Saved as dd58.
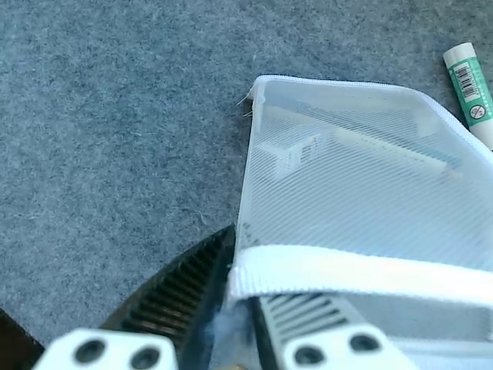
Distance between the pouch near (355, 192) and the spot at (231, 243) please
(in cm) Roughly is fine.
16 centimeters
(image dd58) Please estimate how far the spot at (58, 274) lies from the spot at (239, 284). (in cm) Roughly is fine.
22 centimeters
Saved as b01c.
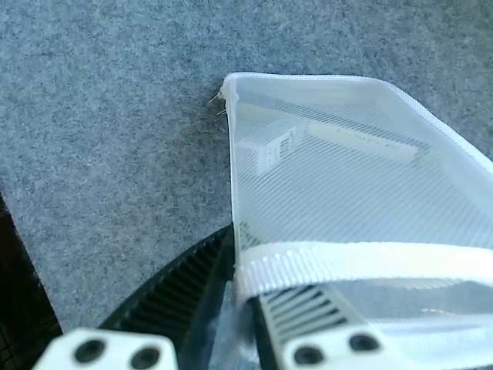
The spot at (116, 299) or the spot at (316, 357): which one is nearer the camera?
the spot at (316, 357)
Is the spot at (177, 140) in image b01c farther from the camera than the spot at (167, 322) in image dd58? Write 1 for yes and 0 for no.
1
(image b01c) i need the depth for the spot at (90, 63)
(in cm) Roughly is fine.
28 centimeters
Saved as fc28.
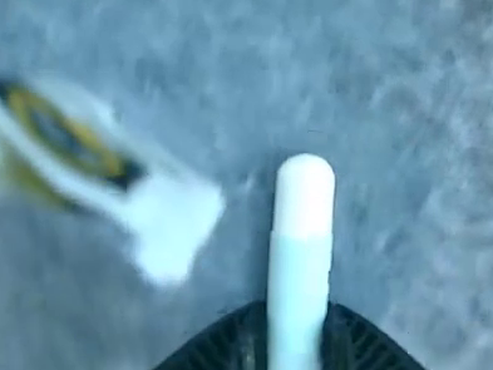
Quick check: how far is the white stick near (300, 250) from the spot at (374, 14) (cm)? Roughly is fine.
4 centimeters
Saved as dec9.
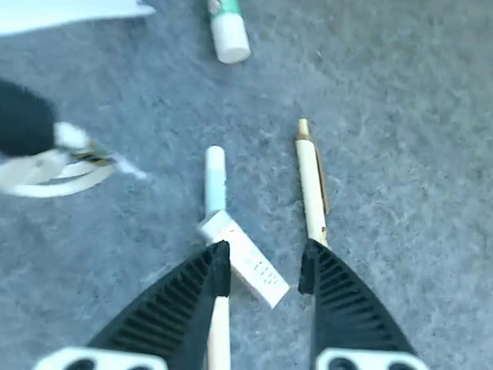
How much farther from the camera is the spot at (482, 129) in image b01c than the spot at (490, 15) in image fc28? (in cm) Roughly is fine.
20 centimeters
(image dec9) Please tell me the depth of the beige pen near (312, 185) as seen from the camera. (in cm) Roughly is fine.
20 centimeters
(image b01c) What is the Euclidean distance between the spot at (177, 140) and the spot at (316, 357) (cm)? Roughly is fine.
22 centimeters
